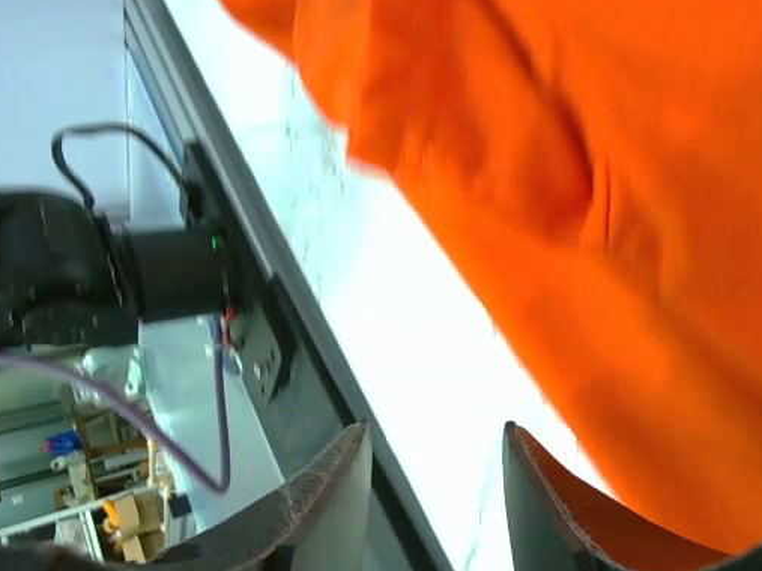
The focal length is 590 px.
Along the gripper's pointing direction, how far is the fingertip plane from the orange cloth at (x=672, y=184), in millimeters? Leave out the unit. Answer: 36
Horizontally speaking, is the orange cloth at (x=672, y=184) right of the tool tip? Answer: Yep.
